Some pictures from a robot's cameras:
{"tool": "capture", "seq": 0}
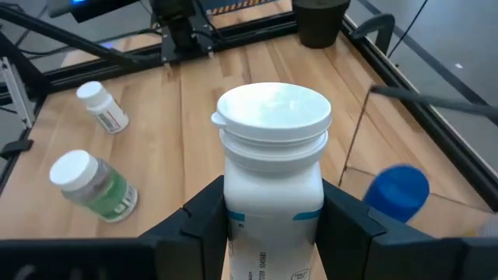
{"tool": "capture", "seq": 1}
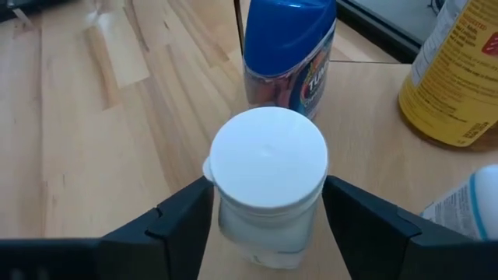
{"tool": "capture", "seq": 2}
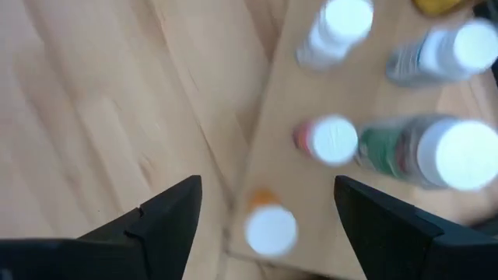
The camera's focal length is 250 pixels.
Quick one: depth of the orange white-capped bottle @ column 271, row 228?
Close to 0.208 meters.
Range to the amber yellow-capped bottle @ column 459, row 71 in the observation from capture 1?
I'd say 0.127 meters.
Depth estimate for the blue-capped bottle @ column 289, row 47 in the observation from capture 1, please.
Roughly 0.122 meters from the viewpoint.
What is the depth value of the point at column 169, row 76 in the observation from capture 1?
Looks like 0.311 meters.
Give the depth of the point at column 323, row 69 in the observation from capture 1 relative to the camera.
It's roughly 0.154 meters from the lens.
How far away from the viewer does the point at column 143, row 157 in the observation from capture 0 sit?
It's 0.447 meters away.
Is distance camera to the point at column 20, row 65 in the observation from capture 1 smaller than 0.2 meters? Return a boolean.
False
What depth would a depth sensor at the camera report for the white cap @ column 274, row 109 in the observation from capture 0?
About 0.082 meters.
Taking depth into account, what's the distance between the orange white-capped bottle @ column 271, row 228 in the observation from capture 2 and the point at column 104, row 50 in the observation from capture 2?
About 0.286 meters.
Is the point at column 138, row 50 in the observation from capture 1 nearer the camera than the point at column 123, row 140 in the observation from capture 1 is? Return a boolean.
False
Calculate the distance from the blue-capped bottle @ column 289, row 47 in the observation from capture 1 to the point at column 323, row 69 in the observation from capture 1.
They're about 0.041 meters apart.
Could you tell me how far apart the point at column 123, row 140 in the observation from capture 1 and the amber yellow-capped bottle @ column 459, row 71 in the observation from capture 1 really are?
roughly 0.274 meters
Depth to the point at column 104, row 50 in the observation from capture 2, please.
I'd estimate 0.310 meters.
